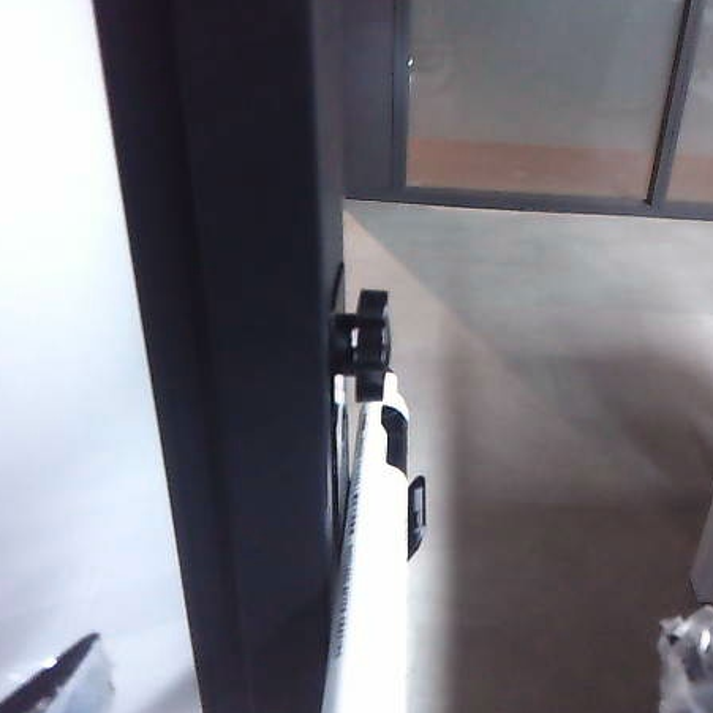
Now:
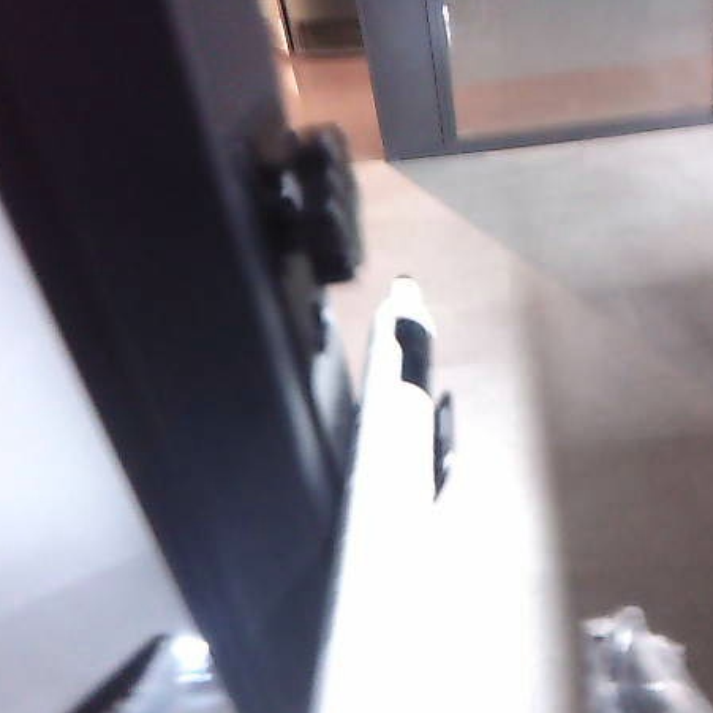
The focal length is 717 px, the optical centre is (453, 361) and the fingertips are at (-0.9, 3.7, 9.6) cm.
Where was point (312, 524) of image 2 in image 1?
[321, 567]
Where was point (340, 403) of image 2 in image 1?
[344, 479]
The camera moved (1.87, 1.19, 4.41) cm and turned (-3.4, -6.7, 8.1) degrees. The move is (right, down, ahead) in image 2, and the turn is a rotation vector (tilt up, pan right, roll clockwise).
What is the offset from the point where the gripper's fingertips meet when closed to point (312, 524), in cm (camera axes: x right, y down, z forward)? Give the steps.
Same point in image 1: (321, 567)
Lens distortion: small
Without the rotation = (321, 567) rotated by (3.4, 6.7, -8.1) degrees = (434, 530)
Disparity in x = 434 − 312 = 122 px
Pixels from centre = 434 − 453 = -19 px
Depth = (focal length × move right − pixels from centre × move ahead) ÷ disparity = (717 × 1.87 − (-19) × 4.41) ÷ 122 = (1340.79 − (-83.79)) ÷ 122 = 1424.58 ÷ 122 = 11.7 cm
Right of the camera = (x − centre x) × depth ÷ focal length = (312 − 453) × 11.7 ÷ 717 = -2.3 cm
Down from the camera = (y − centre y) × depth ÷ focal length = (524 − 361) × 11.7 ÷ 717 = 2.7 cm
From the fingertips = (right, down, depth) − fingertips = (-2.3, 2.7, 11.7) − (-0.9, 3.7, 9.6) = (-1.4, -1.0, 2.1) cm
Would the fingertips close on that exact spot? no
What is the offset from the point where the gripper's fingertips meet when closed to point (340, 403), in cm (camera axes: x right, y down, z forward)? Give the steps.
Same point in image 1: (344, 479)
Lens distortion: small
Without the rotation = (344, 479) rotated by (3.4, 6.7, -8.1) degrees = (443, 443)
Disparity in x = 443 − 340 = 103 px
Pixels from centre = 443 − 453 = -10 px
Depth = (focal length × move right − pixels from centre × move ahead) ÷ disparity = (717 × 1.87 − (-10) × 4.41) ÷ 103 = (1340.79 − (-44.1)) ÷ 103 = 1384.89 ÷ 103 = 13.4 cm
Right of the camera = (x − centre x) × depth ÷ focal length = (340 − 453) × 13.4 ÷ 717 = -2.1 cm
Down from the camera = (y − centre y) × depth ÷ focal length = (403 − 361) × 13.4 ÷ 717 = 0.8 cm
From the fingertips = (right, down, depth) − fingertips = (-2.1, 0.8, 13.4) − (-0.9, 3.7, 9.6) = (-1.2, -2.9, 3.8) cm
Would the fingertips close on that exact spot? no
